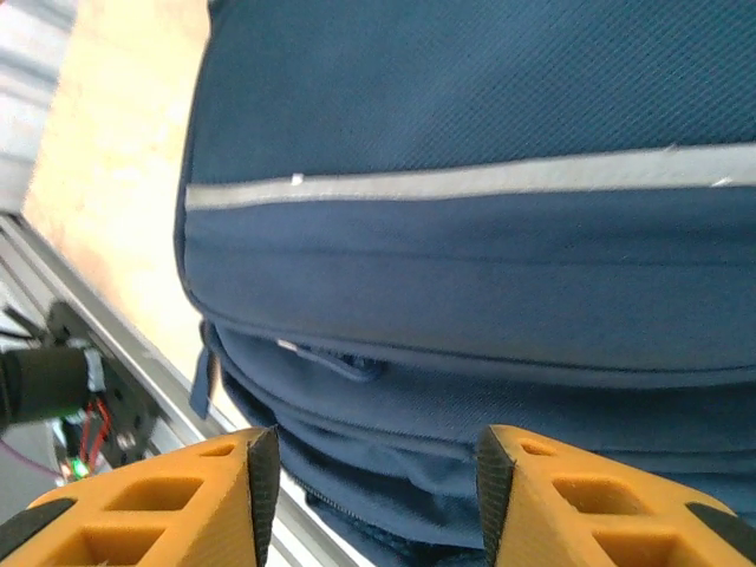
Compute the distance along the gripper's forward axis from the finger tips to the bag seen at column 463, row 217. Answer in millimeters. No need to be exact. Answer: 63
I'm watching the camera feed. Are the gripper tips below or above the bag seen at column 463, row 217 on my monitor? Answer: below
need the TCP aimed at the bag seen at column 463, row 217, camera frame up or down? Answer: up
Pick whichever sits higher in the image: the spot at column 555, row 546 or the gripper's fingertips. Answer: the gripper's fingertips
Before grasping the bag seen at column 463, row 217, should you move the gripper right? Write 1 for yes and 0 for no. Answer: 1
